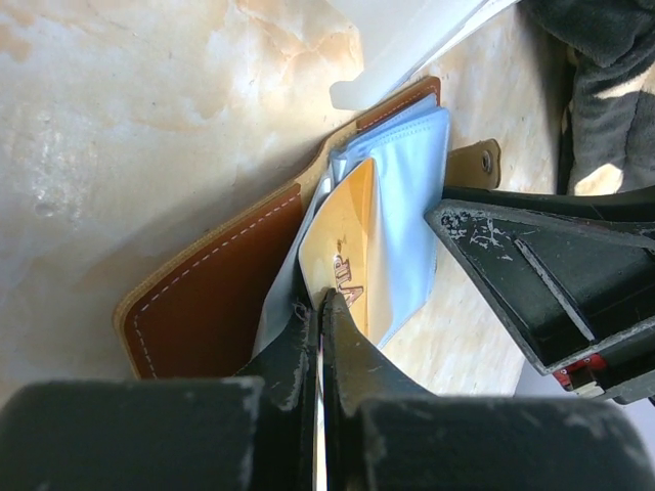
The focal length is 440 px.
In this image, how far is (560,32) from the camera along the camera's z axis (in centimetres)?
24.0

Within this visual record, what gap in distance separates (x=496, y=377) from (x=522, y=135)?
29.7 centimetres

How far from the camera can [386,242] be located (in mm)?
175

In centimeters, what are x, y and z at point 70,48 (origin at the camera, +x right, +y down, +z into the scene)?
(-4.5, -3.5, 7.6)

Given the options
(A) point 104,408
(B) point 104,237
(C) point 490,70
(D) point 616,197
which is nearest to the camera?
(A) point 104,408

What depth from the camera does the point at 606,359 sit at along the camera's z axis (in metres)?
0.17

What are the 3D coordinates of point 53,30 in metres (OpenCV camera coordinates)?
(-0.047, -0.037, 0.073)

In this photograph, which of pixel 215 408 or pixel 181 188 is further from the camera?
pixel 181 188

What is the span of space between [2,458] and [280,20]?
0.11m

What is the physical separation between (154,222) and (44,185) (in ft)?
0.08

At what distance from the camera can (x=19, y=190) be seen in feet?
0.25

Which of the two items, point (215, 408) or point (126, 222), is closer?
point (215, 408)

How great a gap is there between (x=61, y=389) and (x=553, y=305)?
7.25 inches

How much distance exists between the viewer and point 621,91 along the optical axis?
28.8 cm

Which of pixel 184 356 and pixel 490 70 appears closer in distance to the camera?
pixel 184 356

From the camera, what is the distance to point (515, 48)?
0.26 metres

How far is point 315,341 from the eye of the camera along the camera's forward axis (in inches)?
4.11

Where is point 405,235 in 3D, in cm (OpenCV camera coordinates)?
(3.2, -0.4, 18.4)

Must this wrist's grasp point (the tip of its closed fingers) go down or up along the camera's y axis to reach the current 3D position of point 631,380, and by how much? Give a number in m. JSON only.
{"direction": "down", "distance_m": 0.031}

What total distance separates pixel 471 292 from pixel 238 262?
0.24m

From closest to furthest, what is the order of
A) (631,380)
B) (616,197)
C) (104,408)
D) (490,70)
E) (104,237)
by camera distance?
(104,408) → (104,237) → (631,380) → (616,197) → (490,70)

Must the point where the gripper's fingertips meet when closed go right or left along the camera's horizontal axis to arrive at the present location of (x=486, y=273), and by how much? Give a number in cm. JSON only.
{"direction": "right", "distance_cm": 6.8}

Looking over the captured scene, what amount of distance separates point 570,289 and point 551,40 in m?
0.22

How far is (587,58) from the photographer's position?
10.23 inches

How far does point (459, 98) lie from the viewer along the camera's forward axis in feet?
0.70

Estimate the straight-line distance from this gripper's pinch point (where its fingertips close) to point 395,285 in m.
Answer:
0.05

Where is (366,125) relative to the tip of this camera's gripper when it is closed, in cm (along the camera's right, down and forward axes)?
(1.6, -6.0, 0.2)
